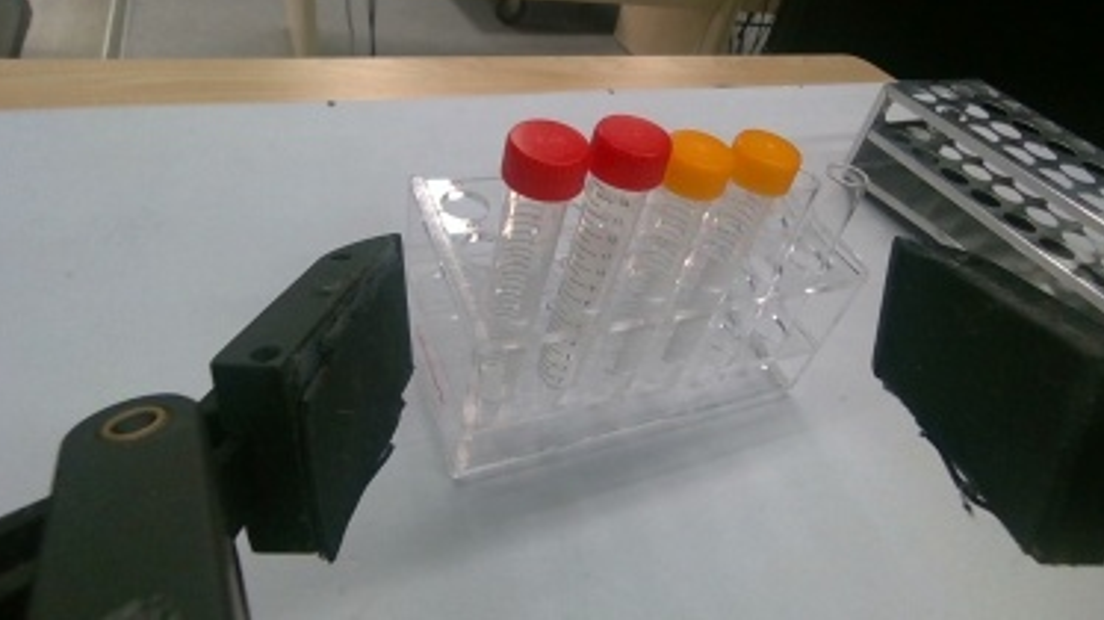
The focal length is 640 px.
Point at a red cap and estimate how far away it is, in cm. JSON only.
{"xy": [627, 140], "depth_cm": 16.3}
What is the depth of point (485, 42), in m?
2.17
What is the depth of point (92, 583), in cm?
4.3
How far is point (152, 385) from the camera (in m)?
0.22
